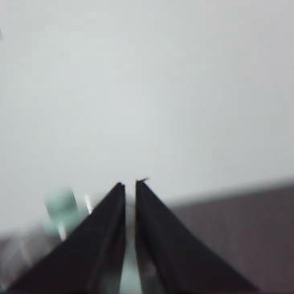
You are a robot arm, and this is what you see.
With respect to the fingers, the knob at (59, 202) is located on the left.
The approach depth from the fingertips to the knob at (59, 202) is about 21 centimetres.
